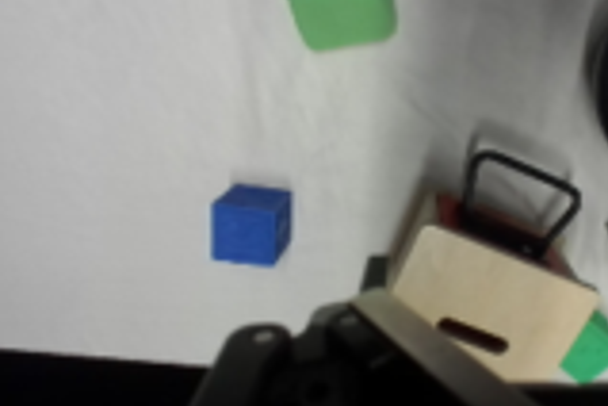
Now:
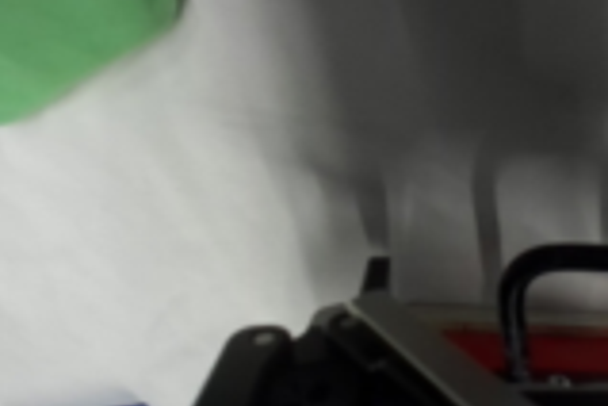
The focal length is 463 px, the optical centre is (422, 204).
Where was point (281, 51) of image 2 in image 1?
[417, 58]
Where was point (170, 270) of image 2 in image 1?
[337, 128]
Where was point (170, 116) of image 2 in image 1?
[368, 68]
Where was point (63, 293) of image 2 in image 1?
[289, 124]
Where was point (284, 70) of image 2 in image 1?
[415, 65]
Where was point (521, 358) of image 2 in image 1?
[468, 196]
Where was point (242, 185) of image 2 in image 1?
[382, 102]
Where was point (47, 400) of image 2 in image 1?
[251, 174]
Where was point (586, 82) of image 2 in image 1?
[519, 104]
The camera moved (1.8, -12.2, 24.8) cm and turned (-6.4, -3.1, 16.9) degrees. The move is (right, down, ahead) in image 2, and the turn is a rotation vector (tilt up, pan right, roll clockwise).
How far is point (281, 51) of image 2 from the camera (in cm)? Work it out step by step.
Same point in image 1: (417, 58)
Lens distortion: small
With the camera's turn undone = (417, 58) rotated by (6.4, 3.1, -16.9) degrees = (390, 4)
Parallax in x = 390 − 281 = 109 px
Pixels from centre = 390 − 422 = -32 px
Depth = (focal length × move right − pixels from centre × move ahead) / parallax = (463 × 1.8 − (-32) × 24.8) / 109 = (833.4 − (-793.6)) / 109 = 1627 / 109 = 14.9 cm
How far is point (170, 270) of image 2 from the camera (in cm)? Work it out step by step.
Same point in image 1: (337, 128)
Lens distortion: small
With the camera's turn undone = (337, 128) rotated by (6.4, 3.1, -16.9) degrees = (335, 100)
Parallax in y = 100 − 270 = -170 px
Pixels from centre = 100 − 204 = -104 px
Depth = (focal length × move down − pixels from centre × move ahead) / parallax = (463 × (-12.2) − (-104) × 24.8) / (-170) = (-5648.6 − (-2579.2)) / (-170) = -3069.4 / (-170) = 18.1 cm
